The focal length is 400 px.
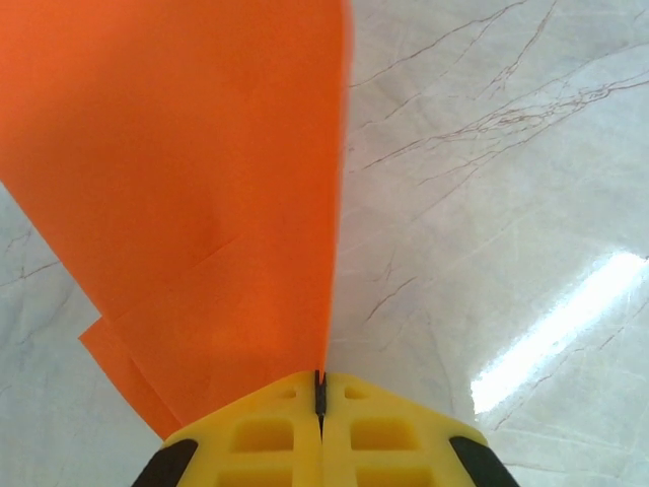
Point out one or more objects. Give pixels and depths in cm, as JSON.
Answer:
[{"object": "orange paper", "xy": [203, 182], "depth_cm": 11.0}]

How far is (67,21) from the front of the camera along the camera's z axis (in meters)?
0.113

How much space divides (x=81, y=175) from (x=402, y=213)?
93mm

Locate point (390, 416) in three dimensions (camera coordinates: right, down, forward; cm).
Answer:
(1.3, 3.0, 6.9)

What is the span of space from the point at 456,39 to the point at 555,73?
28 mm

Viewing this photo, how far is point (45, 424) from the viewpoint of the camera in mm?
125

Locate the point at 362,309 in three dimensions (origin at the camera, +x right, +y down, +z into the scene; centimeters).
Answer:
(1.2, 1.8, 11.3)

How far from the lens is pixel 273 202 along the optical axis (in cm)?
11.2

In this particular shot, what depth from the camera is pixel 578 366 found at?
0.105m

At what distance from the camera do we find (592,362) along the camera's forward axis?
105 millimetres

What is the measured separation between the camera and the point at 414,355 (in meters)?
0.111

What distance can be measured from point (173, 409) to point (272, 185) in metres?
0.069

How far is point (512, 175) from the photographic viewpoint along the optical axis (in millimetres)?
108

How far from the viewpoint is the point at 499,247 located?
10.8 cm

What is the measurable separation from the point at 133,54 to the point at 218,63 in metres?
0.024

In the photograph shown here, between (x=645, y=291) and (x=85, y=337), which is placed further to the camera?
(x=85, y=337)
